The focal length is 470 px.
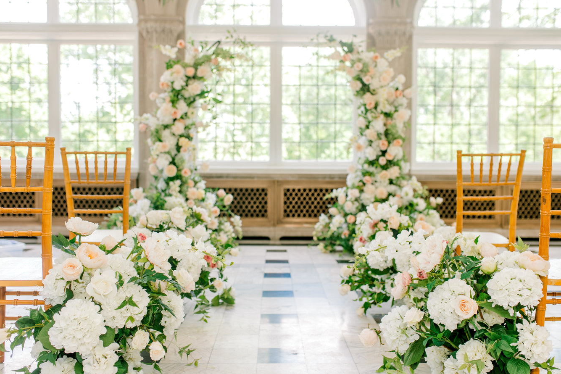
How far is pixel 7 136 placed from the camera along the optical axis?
567 centimetres

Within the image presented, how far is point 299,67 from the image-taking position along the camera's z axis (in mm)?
5612

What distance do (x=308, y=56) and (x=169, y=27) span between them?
162 centimetres

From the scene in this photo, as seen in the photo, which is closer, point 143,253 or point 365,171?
point 143,253

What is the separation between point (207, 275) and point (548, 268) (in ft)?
5.61

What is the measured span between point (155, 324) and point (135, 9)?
458 cm

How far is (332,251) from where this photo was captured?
481 cm

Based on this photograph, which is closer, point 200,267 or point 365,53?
point 200,267

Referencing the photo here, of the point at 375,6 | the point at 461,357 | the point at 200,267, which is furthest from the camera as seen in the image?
the point at 375,6

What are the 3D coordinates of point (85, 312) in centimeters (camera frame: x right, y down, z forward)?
(-64, 41, 154)

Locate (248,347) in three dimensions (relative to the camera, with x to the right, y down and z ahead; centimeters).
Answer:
(-16, 79, 232)

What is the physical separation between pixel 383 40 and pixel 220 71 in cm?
214

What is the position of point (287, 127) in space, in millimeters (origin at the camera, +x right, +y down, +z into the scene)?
(86, -707, 5668)

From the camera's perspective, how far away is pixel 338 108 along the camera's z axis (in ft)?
18.6

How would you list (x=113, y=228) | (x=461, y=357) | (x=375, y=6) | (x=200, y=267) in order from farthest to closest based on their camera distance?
(x=375, y=6)
(x=113, y=228)
(x=200, y=267)
(x=461, y=357)

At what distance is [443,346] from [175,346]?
50.4 inches

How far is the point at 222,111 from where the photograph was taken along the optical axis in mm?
5627

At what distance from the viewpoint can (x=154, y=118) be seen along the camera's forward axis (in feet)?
13.8

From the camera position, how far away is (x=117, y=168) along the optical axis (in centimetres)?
547

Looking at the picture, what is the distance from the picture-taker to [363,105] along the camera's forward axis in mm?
4411

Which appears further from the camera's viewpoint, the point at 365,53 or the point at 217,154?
the point at 217,154

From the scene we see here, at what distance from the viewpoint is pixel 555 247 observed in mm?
5089

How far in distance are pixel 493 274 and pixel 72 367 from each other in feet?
4.97
